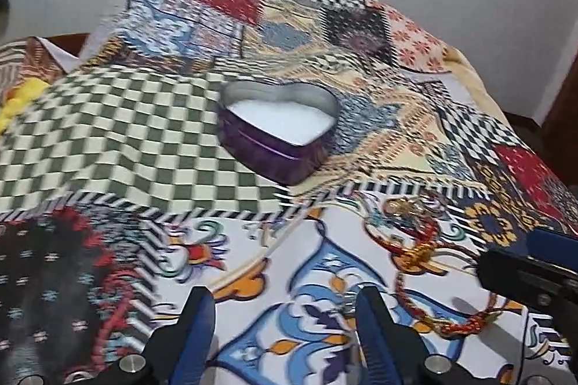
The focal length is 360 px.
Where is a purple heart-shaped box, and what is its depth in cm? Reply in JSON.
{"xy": [270, 155], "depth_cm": 24.7}
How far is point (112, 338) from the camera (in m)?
0.14
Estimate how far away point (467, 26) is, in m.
1.45
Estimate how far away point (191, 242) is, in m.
0.20
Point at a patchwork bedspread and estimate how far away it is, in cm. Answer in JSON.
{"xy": [112, 197], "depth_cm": 20.4}
